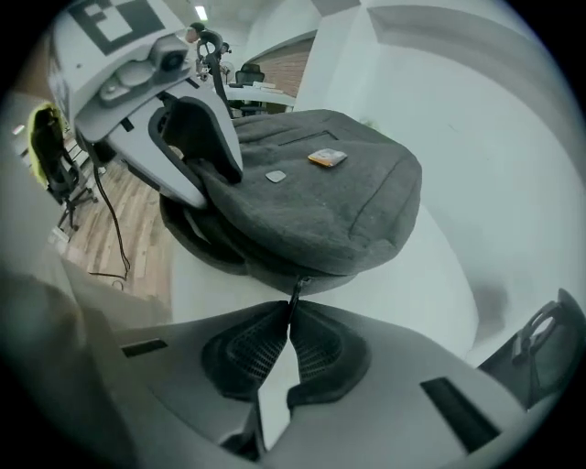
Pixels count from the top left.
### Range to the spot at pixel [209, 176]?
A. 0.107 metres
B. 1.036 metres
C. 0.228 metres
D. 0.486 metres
A.

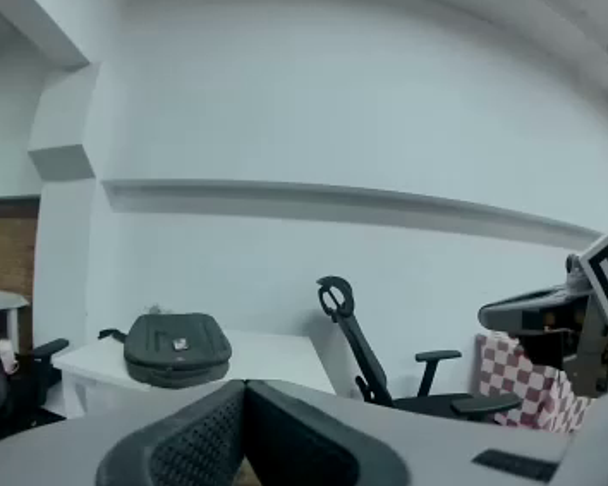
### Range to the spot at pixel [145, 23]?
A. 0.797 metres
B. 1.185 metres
B.

